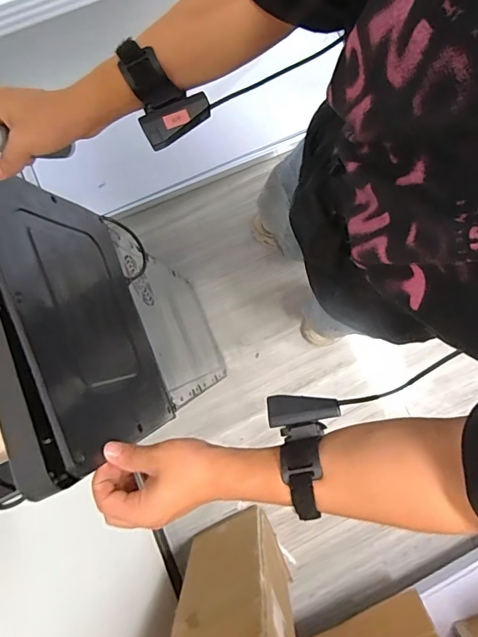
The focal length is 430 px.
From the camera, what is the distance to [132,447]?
448 mm

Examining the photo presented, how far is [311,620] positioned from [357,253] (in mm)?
1312

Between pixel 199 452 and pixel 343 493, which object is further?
pixel 199 452

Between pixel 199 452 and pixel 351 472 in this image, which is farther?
pixel 199 452

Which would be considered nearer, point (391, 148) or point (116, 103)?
point (391, 148)

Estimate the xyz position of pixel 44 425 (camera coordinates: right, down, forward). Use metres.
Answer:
(-0.169, 0.086, 0.439)

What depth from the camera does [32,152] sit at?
396mm

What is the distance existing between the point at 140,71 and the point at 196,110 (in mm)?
60

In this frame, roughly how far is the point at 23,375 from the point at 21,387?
1.2cm

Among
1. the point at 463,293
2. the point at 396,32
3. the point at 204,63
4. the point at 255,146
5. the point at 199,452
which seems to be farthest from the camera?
the point at 255,146

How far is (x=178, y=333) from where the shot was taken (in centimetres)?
136.6

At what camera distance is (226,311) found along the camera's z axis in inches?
55.11

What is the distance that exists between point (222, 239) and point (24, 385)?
104.4 centimetres

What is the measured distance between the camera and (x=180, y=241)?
1427 mm

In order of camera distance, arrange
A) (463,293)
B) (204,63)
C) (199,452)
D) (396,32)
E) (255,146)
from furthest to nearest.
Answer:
(255,146)
(199,452)
(204,63)
(463,293)
(396,32)

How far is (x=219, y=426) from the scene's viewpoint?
1.397 m

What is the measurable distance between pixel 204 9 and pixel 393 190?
22.9 cm

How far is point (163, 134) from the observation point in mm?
398

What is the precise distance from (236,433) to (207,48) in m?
1.178

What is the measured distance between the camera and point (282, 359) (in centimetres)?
139.7

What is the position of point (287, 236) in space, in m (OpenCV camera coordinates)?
(0.127, -0.214, 1.048)

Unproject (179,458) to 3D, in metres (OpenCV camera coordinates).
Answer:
(-0.049, 0.117, 0.433)

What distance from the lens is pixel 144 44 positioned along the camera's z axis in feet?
1.187
